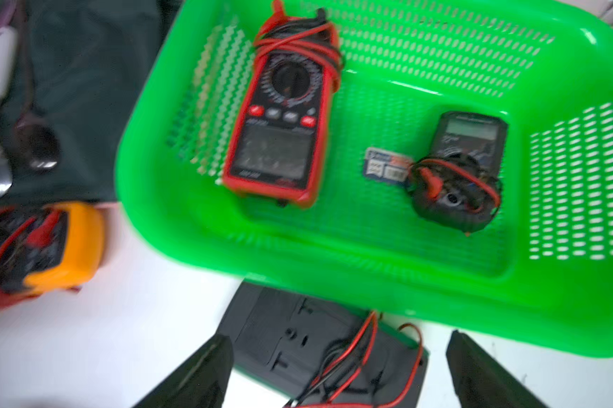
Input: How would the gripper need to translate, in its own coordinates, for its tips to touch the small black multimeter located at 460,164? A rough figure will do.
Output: Should be 106 millimetres right, 27 millimetres up and 143 millimetres forward.
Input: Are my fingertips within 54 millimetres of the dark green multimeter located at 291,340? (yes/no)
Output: no
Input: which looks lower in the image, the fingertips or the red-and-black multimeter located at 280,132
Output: The fingertips are lower in the image.
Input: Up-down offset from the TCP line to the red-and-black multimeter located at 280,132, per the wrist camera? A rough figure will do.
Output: Roughly 52 millimetres up.
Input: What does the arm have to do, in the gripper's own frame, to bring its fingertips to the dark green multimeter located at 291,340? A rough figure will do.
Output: In the end effector's own frame, reaching the dark green multimeter located at 291,340 takes a move of 39 millimetres left, 89 millimetres down and 67 millimetres forward.
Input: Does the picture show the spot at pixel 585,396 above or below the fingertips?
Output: The spot at pixel 585,396 appears below the fingertips in the picture.
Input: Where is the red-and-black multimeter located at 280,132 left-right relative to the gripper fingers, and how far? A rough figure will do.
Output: It comes to 51 millimetres left.
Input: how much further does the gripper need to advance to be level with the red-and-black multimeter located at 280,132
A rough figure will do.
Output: 147 millimetres in the pointing direction.
